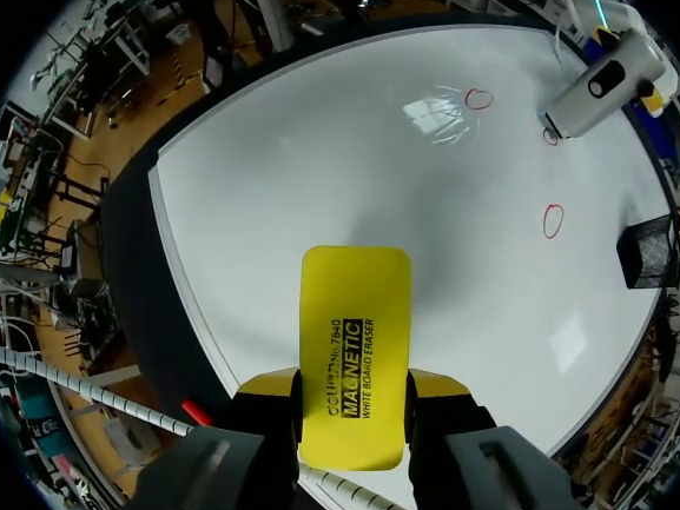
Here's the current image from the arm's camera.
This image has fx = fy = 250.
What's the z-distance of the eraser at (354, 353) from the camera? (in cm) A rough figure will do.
9
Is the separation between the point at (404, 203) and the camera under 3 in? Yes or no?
no
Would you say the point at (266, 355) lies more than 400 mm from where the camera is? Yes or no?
no
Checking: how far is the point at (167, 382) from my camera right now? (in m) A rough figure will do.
0.20
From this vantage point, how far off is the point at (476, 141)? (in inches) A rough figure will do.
8
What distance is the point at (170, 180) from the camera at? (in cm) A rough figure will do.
23
